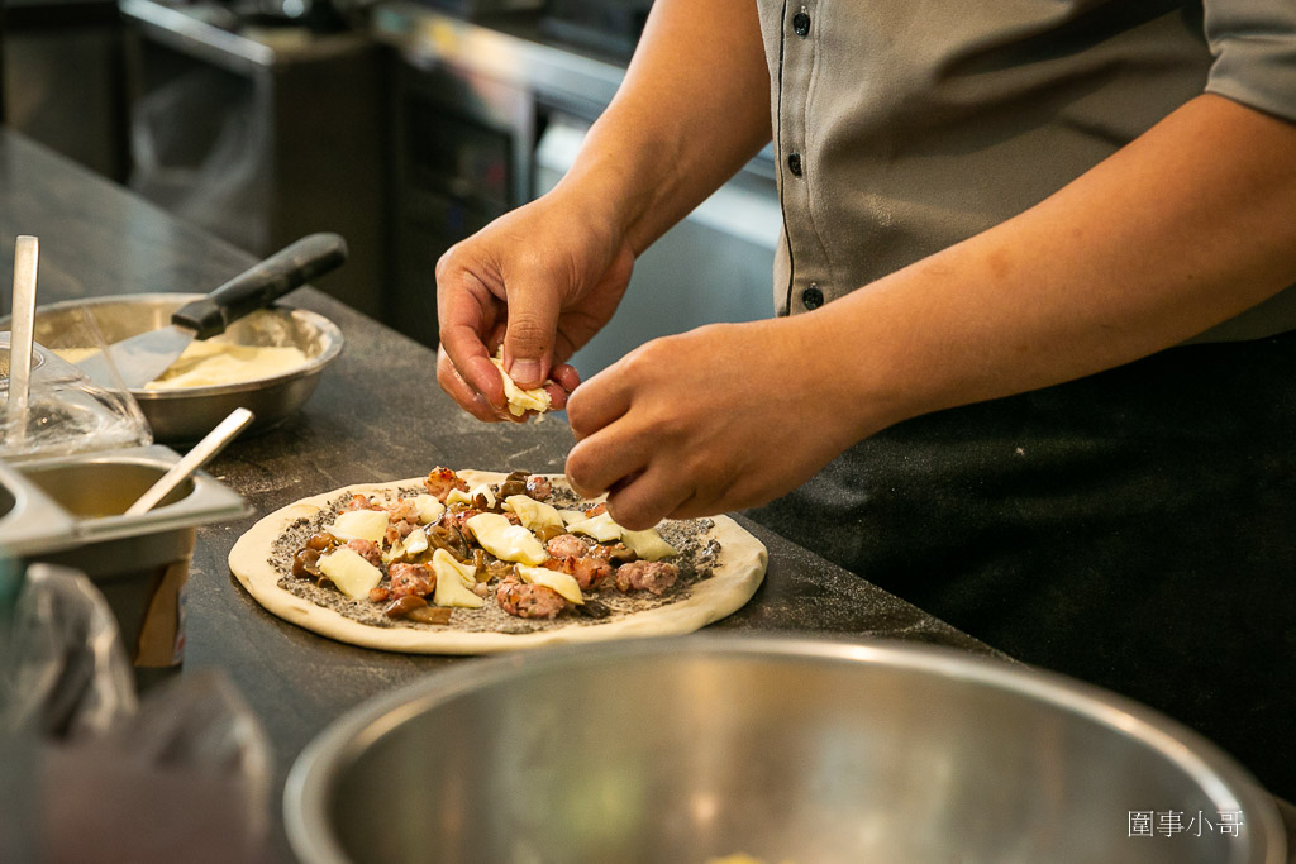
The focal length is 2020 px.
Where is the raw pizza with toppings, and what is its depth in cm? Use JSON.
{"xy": [490, 564], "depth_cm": 112.6}
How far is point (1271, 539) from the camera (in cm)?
118.3
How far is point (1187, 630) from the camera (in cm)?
120.1
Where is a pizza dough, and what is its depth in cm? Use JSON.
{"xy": [460, 641], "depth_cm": 102.8}
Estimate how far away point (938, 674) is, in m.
0.83
